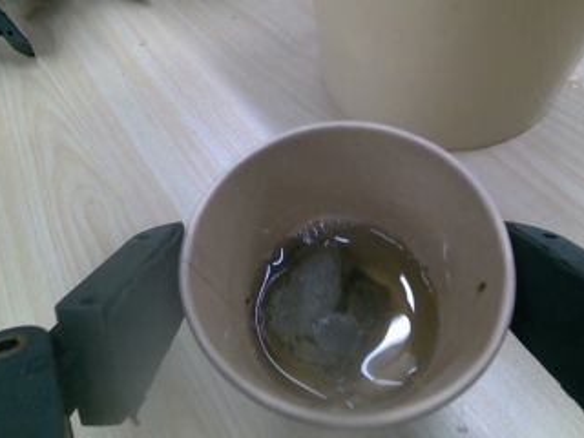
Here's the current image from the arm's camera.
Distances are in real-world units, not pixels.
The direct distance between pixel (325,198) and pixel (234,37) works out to 20.3 cm.
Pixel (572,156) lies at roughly 19.2 cm from the camera.
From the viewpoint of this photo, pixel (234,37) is 27.4 cm away.
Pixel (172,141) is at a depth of 22.7 cm.
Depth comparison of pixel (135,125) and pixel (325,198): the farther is pixel (135,125).
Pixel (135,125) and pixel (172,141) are 2.9 cm apart.
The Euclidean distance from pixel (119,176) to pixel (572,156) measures 23.5 cm.
